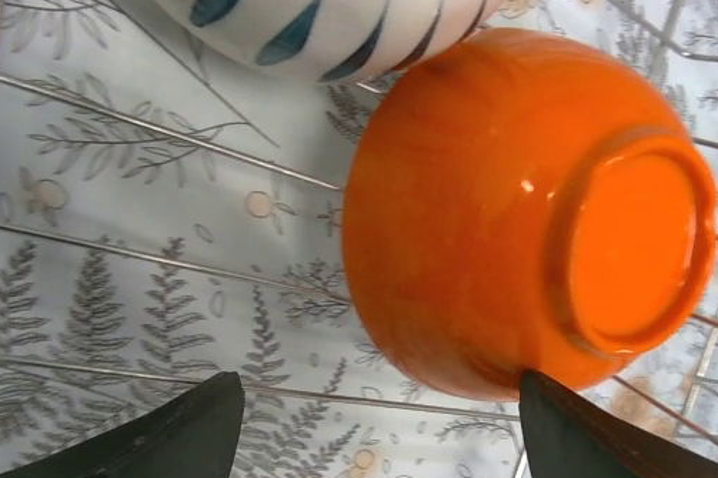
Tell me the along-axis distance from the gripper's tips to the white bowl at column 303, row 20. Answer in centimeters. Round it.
4 centimeters
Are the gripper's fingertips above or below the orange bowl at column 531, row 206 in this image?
below
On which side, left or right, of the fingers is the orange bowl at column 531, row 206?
right
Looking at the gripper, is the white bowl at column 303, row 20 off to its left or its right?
left
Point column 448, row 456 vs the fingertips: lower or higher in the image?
lower
